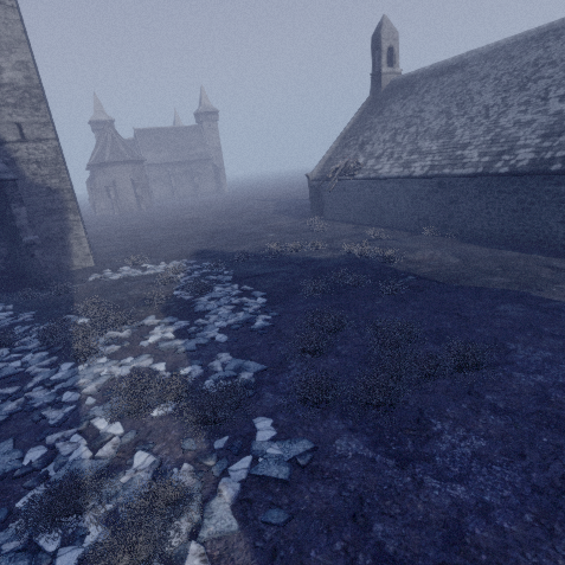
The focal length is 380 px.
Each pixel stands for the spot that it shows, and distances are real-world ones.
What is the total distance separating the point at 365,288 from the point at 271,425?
729 centimetres

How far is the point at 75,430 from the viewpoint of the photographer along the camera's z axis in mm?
6763

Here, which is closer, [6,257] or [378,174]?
[6,257]

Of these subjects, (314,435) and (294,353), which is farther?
(294,353)

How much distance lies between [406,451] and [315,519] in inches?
68.0

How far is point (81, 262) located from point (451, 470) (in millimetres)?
21495

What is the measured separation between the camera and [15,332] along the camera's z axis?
1225 centimetres

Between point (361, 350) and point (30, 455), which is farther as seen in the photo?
point (361, 350)

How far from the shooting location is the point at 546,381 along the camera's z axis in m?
6.55

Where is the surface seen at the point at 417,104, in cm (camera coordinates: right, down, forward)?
(832, -1080, 2388)

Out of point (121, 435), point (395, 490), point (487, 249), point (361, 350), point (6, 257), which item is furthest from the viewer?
point (6, 257)

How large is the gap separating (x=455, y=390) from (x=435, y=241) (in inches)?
498

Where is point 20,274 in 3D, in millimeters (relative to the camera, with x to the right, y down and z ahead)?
(-12121, -313, 18010)

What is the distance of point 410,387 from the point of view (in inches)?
271

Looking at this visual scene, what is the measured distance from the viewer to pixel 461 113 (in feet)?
65.7

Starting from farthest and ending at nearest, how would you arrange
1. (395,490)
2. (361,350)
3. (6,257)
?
(6,257) → (361,350) → (395,490)

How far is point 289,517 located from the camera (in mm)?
4515

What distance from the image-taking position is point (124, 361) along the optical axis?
9.19 m

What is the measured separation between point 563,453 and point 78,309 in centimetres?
1345

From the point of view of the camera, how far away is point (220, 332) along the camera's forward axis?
10.5m

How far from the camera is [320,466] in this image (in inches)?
209

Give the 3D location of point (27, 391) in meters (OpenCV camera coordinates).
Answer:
(-5.66, 2.45, 8.44)

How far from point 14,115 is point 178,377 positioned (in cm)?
1823
